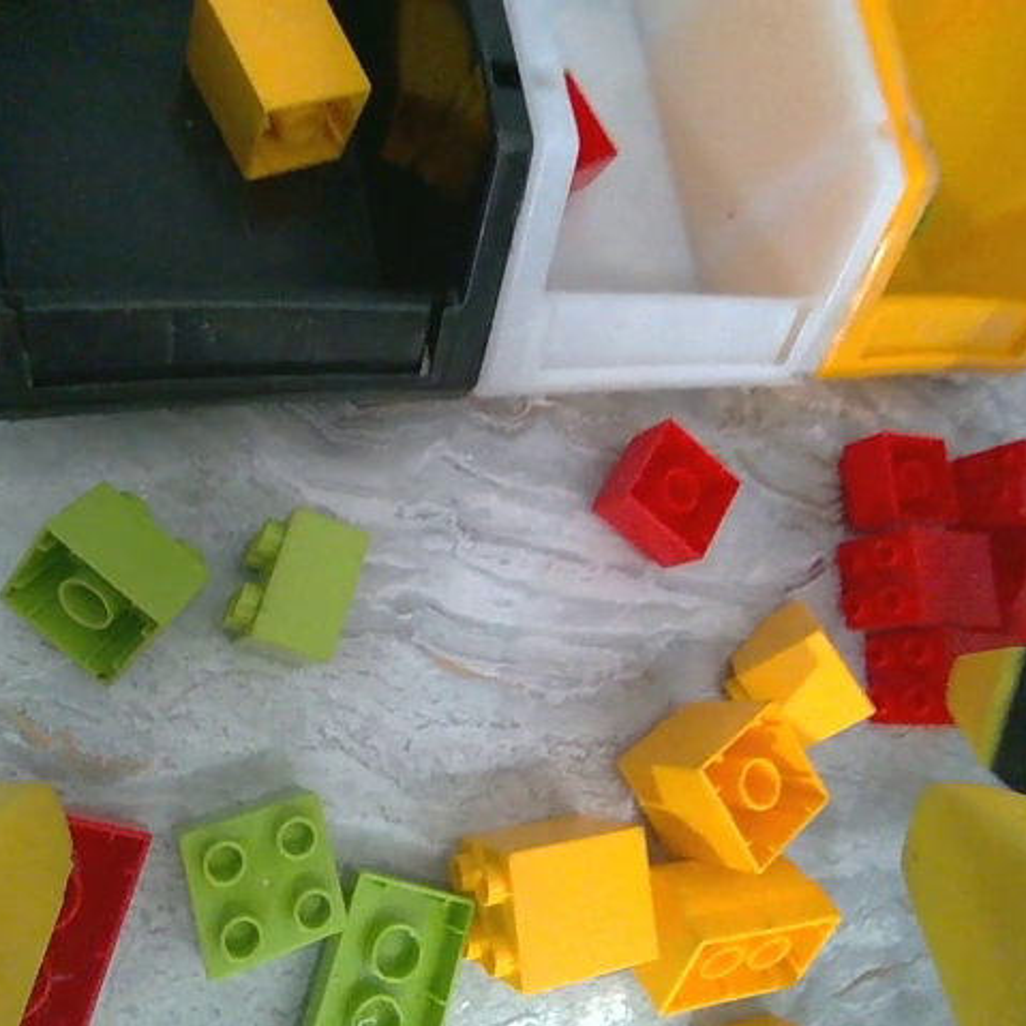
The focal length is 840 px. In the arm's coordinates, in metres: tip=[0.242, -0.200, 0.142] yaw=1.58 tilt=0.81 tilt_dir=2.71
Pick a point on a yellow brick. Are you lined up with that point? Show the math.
Yellow brick: pixel (277, 76)
Where the gripper would land, going straight down: (276, 785)
Offset right in the picture ~ -0.016 m
Offset up in the picture ~ 0.173 m
Picture right, in the arm's axes = (cos(yaw), sin(yaw)) = (cos(1.58), sin(1.58)) = (-0.009, 1.000)
Picture up, in the arm's axes = (-sin(yaw), cos(yaw)) = (-1.000, -0.009)
Move = offset right * picture right + offset up * picture up = -0.016 * (-0.009, 1.000) + 0.173 * (-1.000, -0.009) = (-0.173, -0.018) m
New position = tip + move = (0.242, -0.200) + (-0.173, -0.018) = (0.069, -0.218) m
Distance to move = sqrt((-0.173)**2 + (-0.018)**2) = 0.174 m
Lined up (within 0.02 m)? 0.174 >= 0.02, so no
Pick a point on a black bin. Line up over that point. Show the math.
Black bin: pixel (206, 343)
Where the gripper would land, going straight down: (276, 785)
Offset right in the picture ~ -0.027 m
Offset up in the picture ~ 0.094 m
Picture right, in the arm's axes = (cos(yaw), sin(yaw)) = (cos(1.58), sin(1.58)) = (-0.009, 1.000)
Picture up, in the arm's axes = (-sin(yaw), cos(yaw)) = (-1.000, -0.009)
Move = offset right * picture right + offset up * picture up = -0.027 * (-0.009, 1.000) + 0.094 * (-1.000, -0.009) = (-0.094, -0.028) m
New position = tip + move = (0.242, -0.200) + (-0.094, -0.028) = (0.148, -0.228) m
Distance to move = sqrt((-0.094)**2 + (-0.028)**2) = 0.098 m
Lined up before the move (within 0.02 m)? 0.098 >= 0.02, so no
